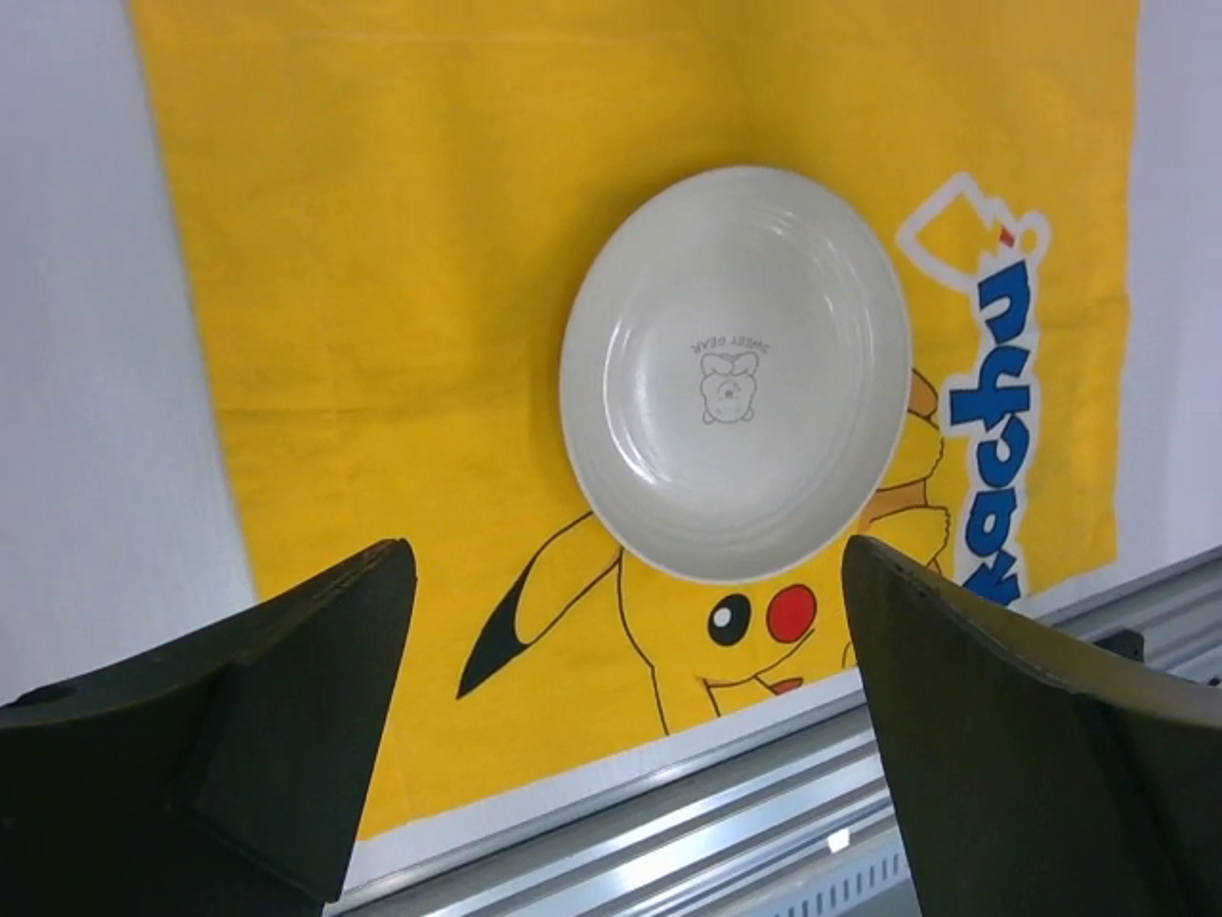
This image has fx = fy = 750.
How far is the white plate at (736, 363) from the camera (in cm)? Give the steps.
Physical size ≈ 19.7 cm
Opposite edges: (735, 169), (735, 581)
Size in pixels = 581 - 169 = 412 px
Depth = focal length · physical size / size in pixels = 750 · 19.7 / 412 = 35.9 cm
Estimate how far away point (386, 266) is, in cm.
30.4
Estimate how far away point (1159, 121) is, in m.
0.482
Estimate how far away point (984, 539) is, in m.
0.483
